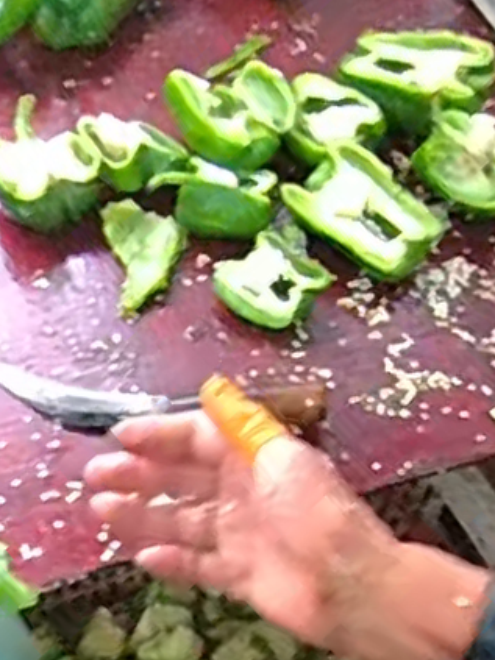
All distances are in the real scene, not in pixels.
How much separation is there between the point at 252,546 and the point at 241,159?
0.33 meters

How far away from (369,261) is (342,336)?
0.178 ft

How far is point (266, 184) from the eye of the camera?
67.4 cm

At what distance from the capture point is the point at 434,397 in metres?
0.61

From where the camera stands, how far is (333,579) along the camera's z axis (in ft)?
1.25

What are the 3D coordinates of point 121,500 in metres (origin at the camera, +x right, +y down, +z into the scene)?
(-0.060, 0.081, 0.454)

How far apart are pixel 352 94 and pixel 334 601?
45.0 centimetres

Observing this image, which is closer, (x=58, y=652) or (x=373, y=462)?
(x=373, y=462)

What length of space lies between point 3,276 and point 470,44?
0.40 meters

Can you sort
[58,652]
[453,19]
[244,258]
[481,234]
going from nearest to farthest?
1. [244,258]
2. [481,234]
3. [58,652]
4. [453,19]

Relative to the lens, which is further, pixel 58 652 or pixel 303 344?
pixel 58 652

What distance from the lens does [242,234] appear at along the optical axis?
2.120 ft

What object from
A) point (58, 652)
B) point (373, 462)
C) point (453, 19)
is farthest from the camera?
point (453, 19)

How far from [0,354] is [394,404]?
24.9 centimetres

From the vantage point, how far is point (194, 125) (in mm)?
678

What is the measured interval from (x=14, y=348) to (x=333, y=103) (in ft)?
1.02

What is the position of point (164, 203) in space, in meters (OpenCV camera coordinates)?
(-0.057, -0.086, 0.667)

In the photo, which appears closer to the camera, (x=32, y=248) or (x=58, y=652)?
(x=32, y=248)

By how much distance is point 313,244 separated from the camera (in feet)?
2.21

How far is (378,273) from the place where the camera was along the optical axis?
2.144 ft

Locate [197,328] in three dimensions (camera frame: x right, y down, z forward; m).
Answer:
(-0.033, 0.000, 0.629)

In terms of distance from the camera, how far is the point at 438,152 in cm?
67.5

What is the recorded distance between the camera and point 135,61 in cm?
79.4
